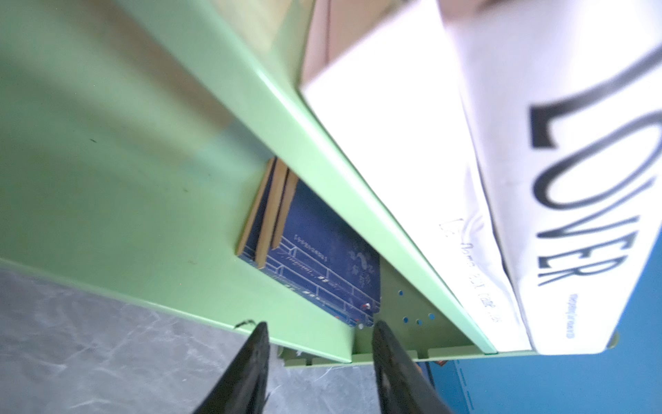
how far away is the point at column 589, row 287 from the camera in this shot
Answer in cm.
It's 9.6 centimeters away.

Does the camera see the point at column 123, row 371 from a shorter distance than the point at column 410, row 126? Reply YES or NO.
NO

Give an estimate of the distance between the point at column 123, row 371 and the point at column 410, row 126. Answer in cm.
That's roughly 29.9 centimeters.

Find the depth of the point at column 133, row 125. Answer in cm.
About 16.7 centimeters from the camera.

How far apart, point to point, are the point at column 589, row 287 and the point at column 221, row 363? Answer in cm.
I'd say 32.9 centimeters.

Pick the farther one: the point at column 381, row 353 or the point at column 173, row 132.
I think the point at column 173, row 132.

Can you tell how far the point at column 221, row 363 is from the camera? Answer in cm.
Somewhere near 27.8 centimeters.

